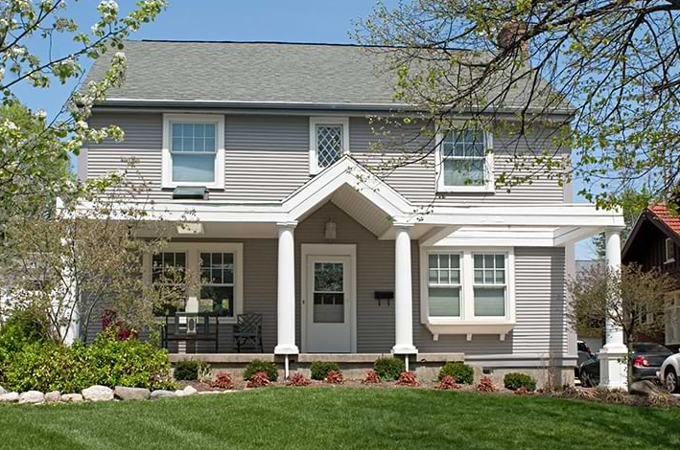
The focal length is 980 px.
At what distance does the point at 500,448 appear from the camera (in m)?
11.0

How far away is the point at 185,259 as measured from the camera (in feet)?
66.6

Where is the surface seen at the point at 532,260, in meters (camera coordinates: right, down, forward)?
(4.12, 0.77, 21.06)

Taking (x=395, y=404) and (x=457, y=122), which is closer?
(x=395, y=404)

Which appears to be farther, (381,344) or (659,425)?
(381,344)

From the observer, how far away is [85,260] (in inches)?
595

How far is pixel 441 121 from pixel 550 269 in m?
12.5

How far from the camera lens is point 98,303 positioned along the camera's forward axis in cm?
1660

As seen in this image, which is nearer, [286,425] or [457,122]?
[286,425]

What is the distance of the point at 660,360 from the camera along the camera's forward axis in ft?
74.6

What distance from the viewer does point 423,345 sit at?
20655 millimetres

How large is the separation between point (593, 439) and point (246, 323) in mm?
9319

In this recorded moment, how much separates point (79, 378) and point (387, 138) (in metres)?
8.64

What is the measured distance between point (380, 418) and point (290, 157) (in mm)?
8880

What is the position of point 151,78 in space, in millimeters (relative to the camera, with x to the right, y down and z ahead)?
(-4058, -3162, 21034)

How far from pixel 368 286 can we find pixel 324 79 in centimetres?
472

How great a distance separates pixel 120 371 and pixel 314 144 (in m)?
7.34

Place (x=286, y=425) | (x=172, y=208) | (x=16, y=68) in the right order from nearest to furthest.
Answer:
(x=16, y=68) → (x=286, y=425) → (x=172, y=208)

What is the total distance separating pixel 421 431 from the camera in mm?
11863

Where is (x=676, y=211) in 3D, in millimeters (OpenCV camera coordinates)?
(3331, -138, 9769)

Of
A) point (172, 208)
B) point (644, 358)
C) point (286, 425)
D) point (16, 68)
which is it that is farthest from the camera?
point (644, 358)

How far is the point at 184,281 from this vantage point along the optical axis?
16882mm

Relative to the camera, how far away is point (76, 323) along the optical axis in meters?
15.9
